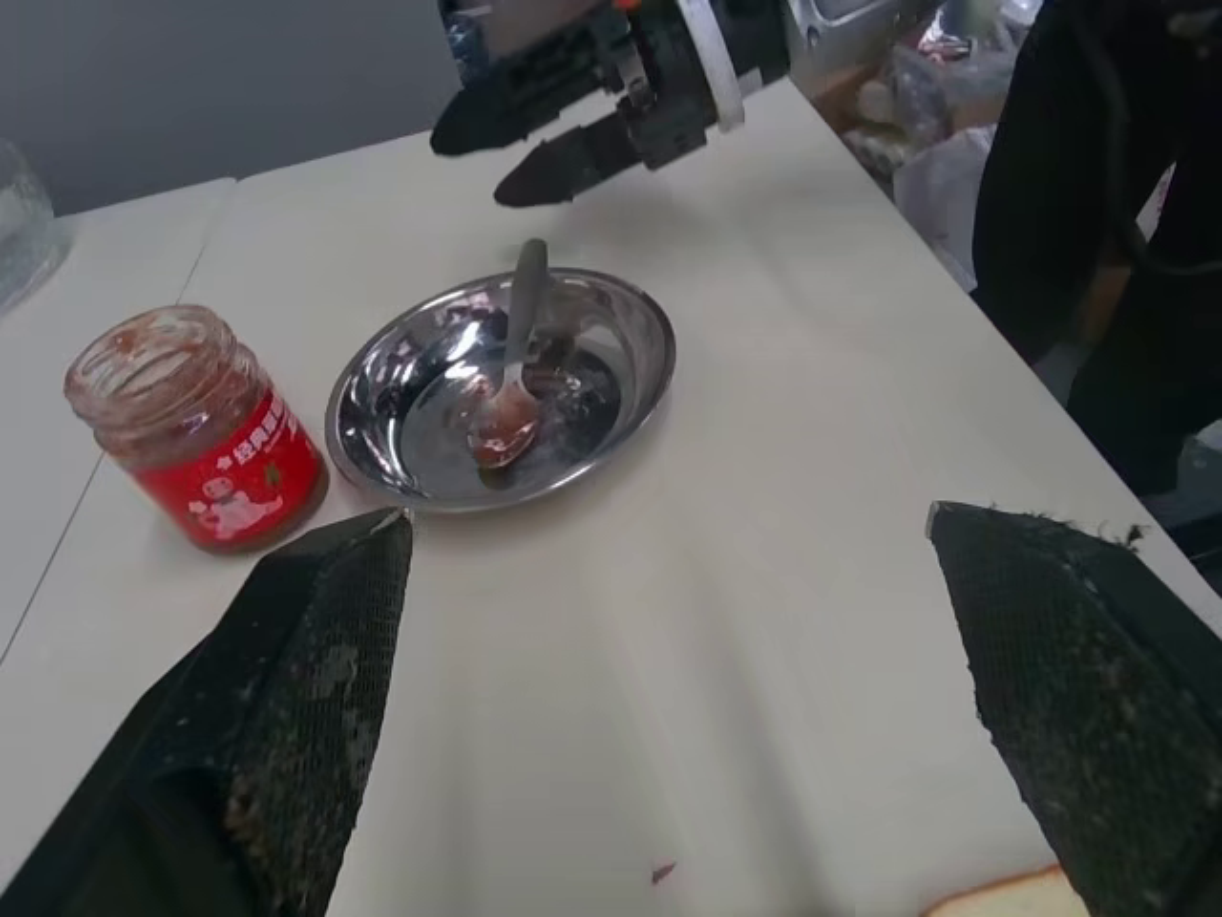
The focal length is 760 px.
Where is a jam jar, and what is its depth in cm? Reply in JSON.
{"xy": [180, 402], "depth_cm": 24.1}
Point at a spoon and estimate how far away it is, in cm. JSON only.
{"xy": [503, 430], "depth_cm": 29.7}
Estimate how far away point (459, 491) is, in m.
0.278
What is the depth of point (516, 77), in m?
0.302
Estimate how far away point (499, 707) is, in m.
0.224
